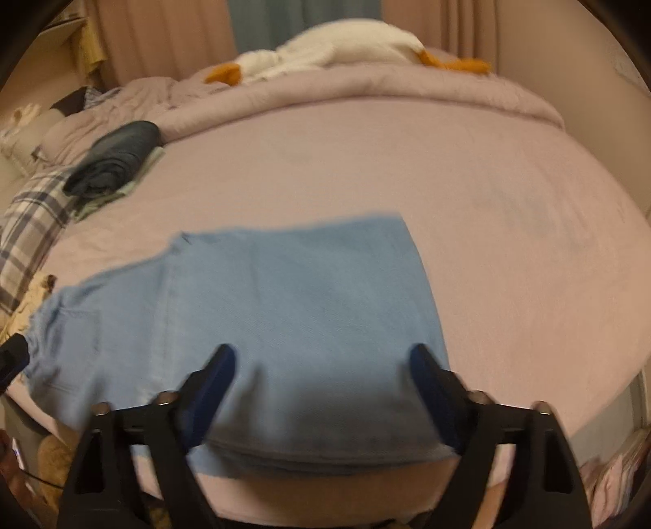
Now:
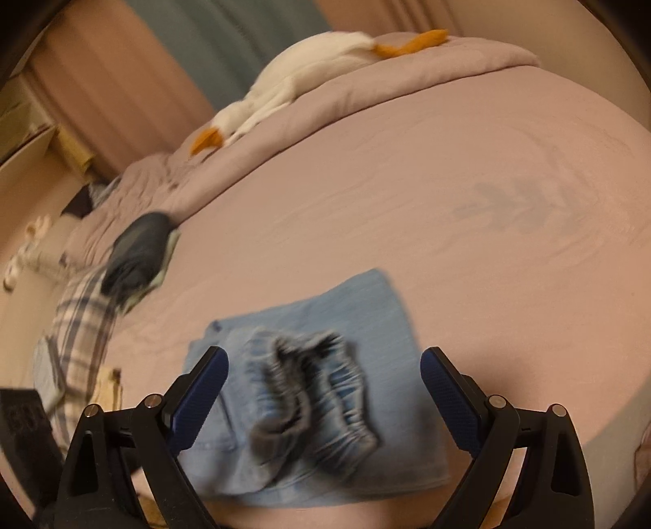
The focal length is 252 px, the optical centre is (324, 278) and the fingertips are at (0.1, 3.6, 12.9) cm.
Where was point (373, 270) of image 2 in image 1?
[395, 213]
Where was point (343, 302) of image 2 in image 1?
[359, 237]
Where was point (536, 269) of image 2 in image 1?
[539, 270]
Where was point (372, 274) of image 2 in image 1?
[394, 216]
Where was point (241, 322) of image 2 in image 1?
[213, 240]
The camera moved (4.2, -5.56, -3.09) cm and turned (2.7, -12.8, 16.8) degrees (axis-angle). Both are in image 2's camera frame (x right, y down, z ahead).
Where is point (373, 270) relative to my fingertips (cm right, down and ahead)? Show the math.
Same point in image 1: (395, 213)
Lens distortion: small
Without the rotation = (395, 213) rotated by (-2.7, 12.8, -16.8) degrees = (436, 193)
Disparity in y = 193 − 270 = -77 px
Pixels from centre = 193 − 278 = -85 px
Depth = (focal length × move down − pixels from centre × move ahead) / disparity = (252 × (-5.56) − (-85) × (-3.09)) / (-77) = (-1401.12 − 262.65) / (-77) = -1663.77 / (-77) = 21.6 cm
Right of the camera = (x − centre x) × depth / focal length = (373 − 324) × 21.6 / 252 = 4.2 cm
Down from the camera = (y − centre y) × depth / focal length = (270 − 278) × 21.6 / 252 = -0.7 cm
Offset = (right, down, depth) − fingertips = (4.2, -0.7, 21.6) − (0.1, 3.6, 12.9) = (4.1, -4.3, 8.7) cm
Would the fingertips close on that exact spot? no
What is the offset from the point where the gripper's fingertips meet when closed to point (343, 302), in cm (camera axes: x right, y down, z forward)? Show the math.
Same point in image 1: (359, 237)
Lens distortion: small
Without the rotation = (359, 237) rotated by (-2.7, 12.8, -16.8) degrees = (405, 230)
Disparity in y = 230 − 302 = -72 px
Pixels from centre = 230 − 278 = -48 px
Depth = (focal length × move down − pixels from centre × move ahead) / disparity = (252 × (-5.56) − (-48) × (-3.09)) / (-72) = (-1401.12 − 148.32) / (-72) = -1549.44 / (-72) = 21.5 cm
Right of the camera = (x − centre x) × depth / focal length = (343 − 324) × 21.5 / 252 = 1.6 cm
Down from the camera = (y − centre y) × depth / focal length = (302 − 278) × 21.5 / 252 = 2.0 cm
Offset = (right, down, depth) − fingertips = (1.6, 2.0, 21.5) − (0.1, 3.6, 12.9) = (1.5, -1.6, 8.6) cm
Would the fingertips close on that exact spot? no
